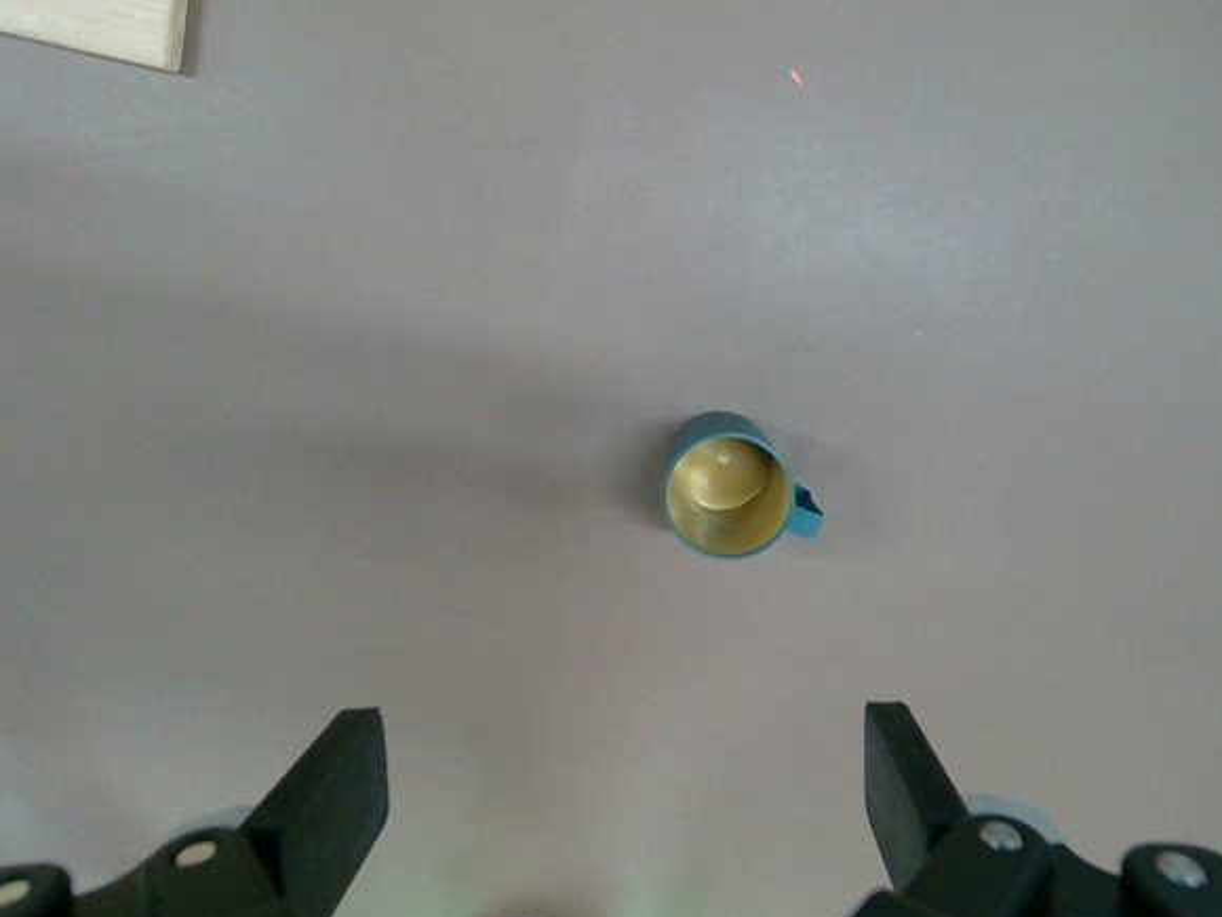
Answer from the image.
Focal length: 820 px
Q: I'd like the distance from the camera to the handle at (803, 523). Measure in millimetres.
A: 536 millimetres
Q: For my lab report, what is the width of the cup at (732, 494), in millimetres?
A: 95 millimetres
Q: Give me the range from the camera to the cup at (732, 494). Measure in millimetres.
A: 598 millimetres
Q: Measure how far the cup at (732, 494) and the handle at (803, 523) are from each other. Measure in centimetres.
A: 7.6 centimetres
